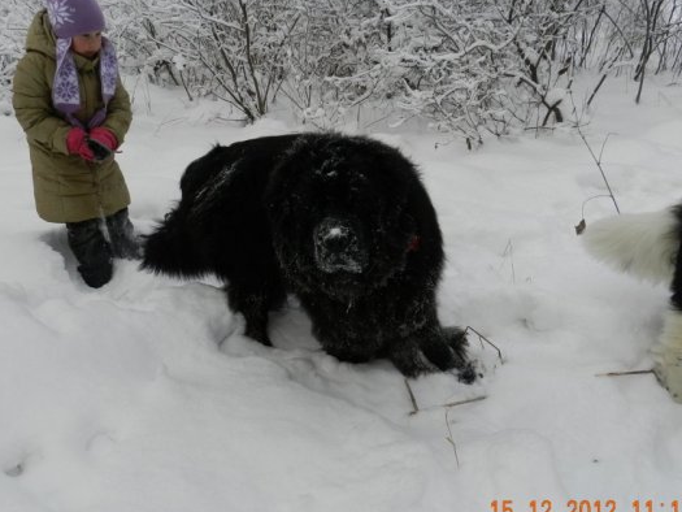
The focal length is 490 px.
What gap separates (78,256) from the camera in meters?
3.14

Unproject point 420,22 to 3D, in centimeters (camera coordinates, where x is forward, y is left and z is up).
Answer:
(501, -80, 237)

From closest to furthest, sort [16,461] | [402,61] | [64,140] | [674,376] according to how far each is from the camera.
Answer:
[16,461]
[674,376]
[64,140]
[402,61]

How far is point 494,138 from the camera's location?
5.17m

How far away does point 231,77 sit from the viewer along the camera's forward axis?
562 centimetres

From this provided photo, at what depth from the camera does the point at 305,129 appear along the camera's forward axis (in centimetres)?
544

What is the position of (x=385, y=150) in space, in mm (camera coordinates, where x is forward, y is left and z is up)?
(2219, -198, 480)

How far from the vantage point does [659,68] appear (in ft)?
22.2

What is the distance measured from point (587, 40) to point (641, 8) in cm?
78

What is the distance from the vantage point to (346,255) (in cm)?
199

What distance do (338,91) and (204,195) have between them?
12.1 feet

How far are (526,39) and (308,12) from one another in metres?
2.42

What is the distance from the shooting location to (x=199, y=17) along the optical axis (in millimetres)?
5042

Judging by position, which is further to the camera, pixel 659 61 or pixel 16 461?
pixel 659 61

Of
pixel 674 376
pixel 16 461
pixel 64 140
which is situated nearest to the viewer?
pixel 16 461

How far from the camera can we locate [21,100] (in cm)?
273

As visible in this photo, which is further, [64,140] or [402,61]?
[402,61]

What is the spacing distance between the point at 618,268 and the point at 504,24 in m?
3.23

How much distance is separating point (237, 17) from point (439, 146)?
8.74ft

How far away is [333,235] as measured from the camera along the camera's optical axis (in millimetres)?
1940

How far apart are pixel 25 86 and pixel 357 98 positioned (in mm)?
3593

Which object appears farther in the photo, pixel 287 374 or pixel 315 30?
pixel 315 30

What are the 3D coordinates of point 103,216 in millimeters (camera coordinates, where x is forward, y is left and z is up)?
(3136, 1555, 259)
